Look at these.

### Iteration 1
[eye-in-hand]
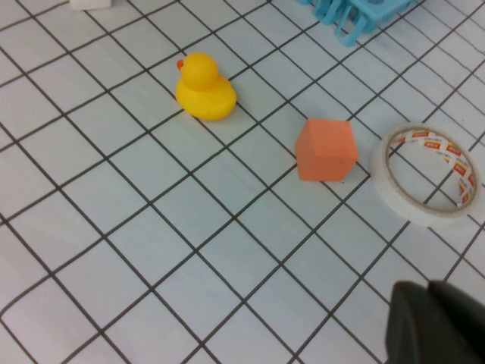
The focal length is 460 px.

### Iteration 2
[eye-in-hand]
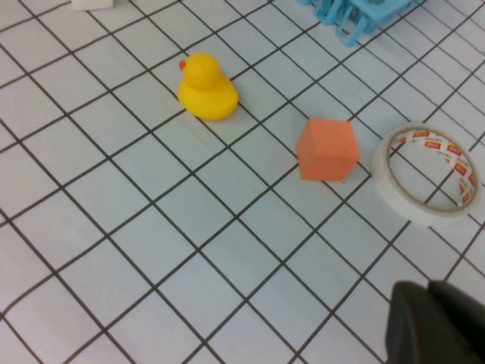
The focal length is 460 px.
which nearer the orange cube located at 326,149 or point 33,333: point 33,333
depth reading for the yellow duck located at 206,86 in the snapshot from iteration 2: 36.5 centimetres
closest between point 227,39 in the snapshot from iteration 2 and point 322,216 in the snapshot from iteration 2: point 322,216 in the snapshot from iteration 2
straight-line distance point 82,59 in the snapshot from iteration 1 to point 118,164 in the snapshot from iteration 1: 10.6 centimetres
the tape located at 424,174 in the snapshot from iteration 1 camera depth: 41.2 centimetres
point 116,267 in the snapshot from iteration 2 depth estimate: 30.8 centimetres
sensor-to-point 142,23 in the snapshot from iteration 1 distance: 42.0 centimetres
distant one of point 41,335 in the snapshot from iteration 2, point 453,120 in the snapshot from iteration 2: point 453,120 in the snapshot from iteration 2
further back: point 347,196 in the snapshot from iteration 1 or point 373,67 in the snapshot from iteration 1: point 373,67 in the snapshot from iteration 1
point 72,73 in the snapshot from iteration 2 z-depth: 37.7 centimetres
